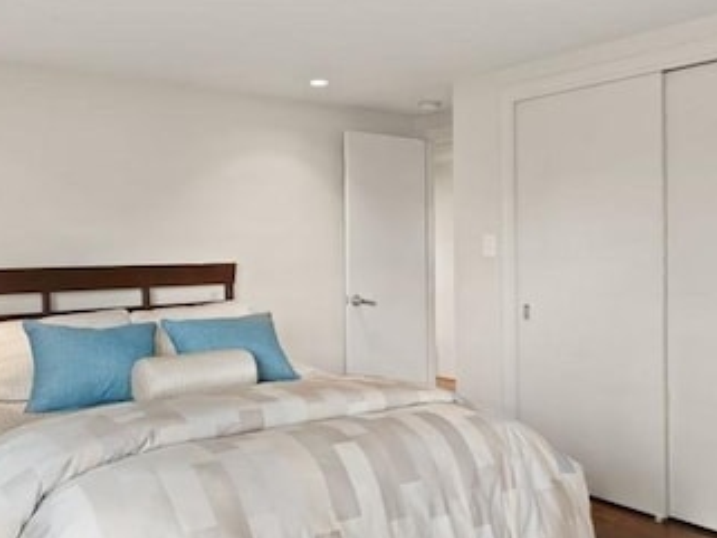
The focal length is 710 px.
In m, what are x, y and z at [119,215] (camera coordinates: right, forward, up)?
(-1.37, 3.92, 0.31)

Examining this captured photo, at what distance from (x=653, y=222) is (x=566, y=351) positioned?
0.81 metres

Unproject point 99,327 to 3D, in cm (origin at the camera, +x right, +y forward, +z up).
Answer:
(-113, 301, -25)

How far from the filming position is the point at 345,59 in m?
3.68

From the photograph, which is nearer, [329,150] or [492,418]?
[492,418]

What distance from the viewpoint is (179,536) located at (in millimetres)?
1658

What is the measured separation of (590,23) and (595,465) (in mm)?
2153

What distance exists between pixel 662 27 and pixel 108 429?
2939mm

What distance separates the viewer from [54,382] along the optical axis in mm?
2659

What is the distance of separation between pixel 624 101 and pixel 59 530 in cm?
310

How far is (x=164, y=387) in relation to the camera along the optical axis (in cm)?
261

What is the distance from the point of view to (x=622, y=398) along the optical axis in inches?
143

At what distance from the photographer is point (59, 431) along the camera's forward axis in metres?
1.96

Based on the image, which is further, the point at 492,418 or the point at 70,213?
the point at 70,213

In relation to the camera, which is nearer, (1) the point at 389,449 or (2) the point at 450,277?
(1) the point at 389,449

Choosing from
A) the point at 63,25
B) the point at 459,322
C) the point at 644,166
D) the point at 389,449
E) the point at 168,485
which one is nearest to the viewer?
the point at 168,485

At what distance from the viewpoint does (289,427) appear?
7.28 feet

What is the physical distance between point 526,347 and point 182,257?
204 centimetres

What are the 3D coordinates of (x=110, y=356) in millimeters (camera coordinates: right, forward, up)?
(-1017, 2827, -354)

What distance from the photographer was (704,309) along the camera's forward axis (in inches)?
131

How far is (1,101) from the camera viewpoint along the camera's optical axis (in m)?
3.46

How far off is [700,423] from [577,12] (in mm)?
1902

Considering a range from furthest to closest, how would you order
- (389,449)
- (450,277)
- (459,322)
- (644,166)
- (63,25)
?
(450,277) → (459,322) → (644,166) → (63,25) → (389,449)
